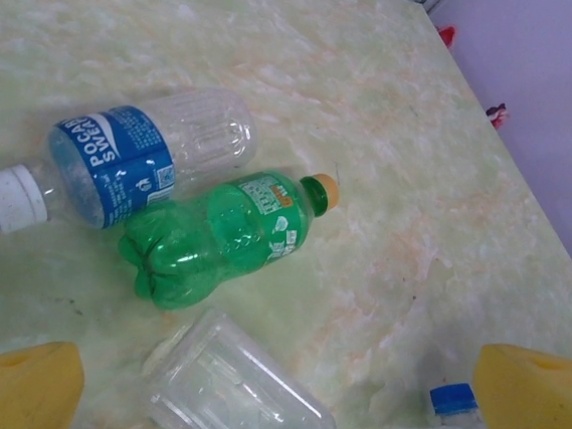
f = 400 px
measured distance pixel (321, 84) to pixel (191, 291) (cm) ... 29.6
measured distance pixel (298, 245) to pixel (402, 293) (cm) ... 14.1
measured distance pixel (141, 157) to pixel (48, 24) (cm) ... 16.8
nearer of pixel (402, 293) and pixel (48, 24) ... pixel (48, 24)
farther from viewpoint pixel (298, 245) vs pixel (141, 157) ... pixel (298, 245)
